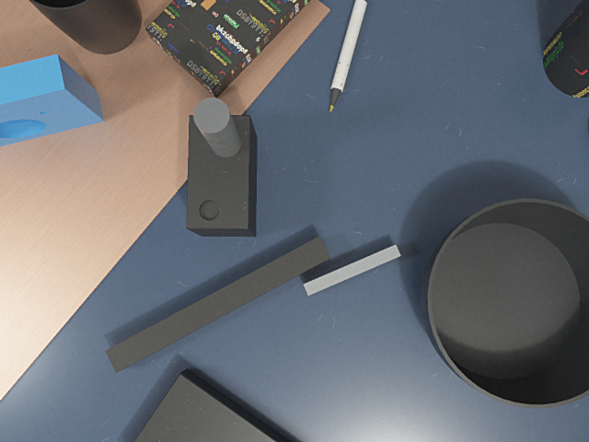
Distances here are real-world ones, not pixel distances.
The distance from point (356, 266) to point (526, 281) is 5.0 inches.
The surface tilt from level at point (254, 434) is 1 deg.
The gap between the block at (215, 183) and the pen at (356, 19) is 2.3 inches.
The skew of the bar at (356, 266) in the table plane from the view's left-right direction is 23 deg.
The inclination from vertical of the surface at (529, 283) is 90 deg.
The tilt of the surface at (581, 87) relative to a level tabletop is 87 deg.
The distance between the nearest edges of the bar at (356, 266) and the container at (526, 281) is 0.7 inches.
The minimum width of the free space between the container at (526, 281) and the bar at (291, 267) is 2.6 inches.
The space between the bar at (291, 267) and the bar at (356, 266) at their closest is 0.3 inches.
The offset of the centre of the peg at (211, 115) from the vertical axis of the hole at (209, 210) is 1.8 inches.
